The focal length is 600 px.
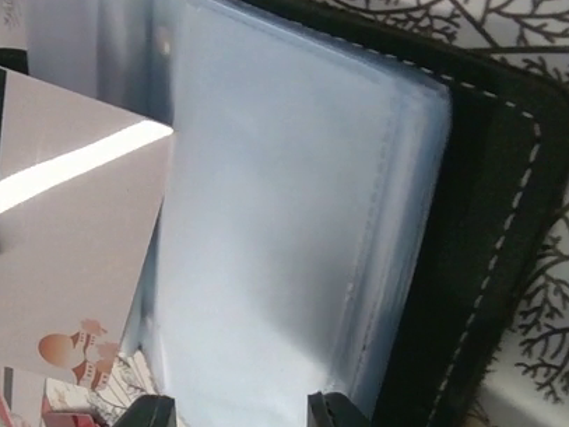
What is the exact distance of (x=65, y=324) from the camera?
0.15 meters

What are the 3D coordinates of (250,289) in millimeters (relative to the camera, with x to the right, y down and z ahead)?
(-6, 14, 109)

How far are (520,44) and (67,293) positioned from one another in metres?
0.12

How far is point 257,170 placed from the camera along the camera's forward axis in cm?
10.0

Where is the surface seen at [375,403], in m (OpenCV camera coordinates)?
(0.014, 0.030, 0.096)

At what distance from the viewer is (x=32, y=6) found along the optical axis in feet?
0.49

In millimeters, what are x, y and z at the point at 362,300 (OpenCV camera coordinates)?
(11, 13, 88)

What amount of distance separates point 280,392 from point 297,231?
0.03 m

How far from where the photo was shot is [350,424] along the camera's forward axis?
8.0cm

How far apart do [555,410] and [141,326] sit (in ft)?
0.34

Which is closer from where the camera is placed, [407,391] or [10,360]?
[407,391]

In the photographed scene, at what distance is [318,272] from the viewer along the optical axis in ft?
0.31

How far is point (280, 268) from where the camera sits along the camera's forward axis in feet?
0.33

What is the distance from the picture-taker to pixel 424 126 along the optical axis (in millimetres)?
73

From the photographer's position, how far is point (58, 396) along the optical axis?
26.3 cm

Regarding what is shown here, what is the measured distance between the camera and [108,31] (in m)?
0.12

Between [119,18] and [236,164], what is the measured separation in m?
0.04

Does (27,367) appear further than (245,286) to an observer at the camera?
Yes

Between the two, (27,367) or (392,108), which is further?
(27,367)

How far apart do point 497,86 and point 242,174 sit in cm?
4.7

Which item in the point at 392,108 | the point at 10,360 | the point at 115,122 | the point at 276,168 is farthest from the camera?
the point at 10,360

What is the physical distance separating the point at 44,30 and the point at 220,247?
7.9cm

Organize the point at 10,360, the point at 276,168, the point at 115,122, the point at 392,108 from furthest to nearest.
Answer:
1. the point at 10,360
2. the point at 115,122
3. the point at 276,168
4. the point at 392,108
